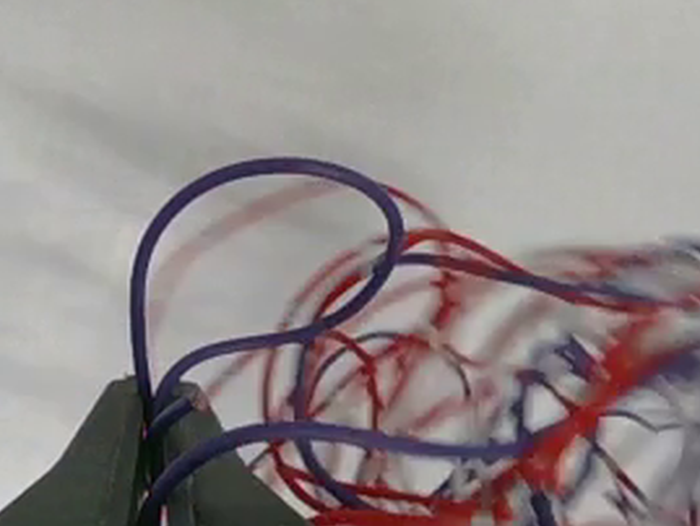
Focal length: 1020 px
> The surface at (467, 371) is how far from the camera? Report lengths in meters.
Approx. 0.285 m.
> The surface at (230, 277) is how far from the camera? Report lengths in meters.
Approx. 0.255 m.
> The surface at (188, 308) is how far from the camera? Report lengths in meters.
Approx. 0.251 m.
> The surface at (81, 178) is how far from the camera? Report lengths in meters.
Approx. 0.232 m.
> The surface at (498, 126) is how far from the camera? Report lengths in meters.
Approx. 0.291 m.
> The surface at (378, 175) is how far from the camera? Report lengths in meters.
Approx. 0.273 m.
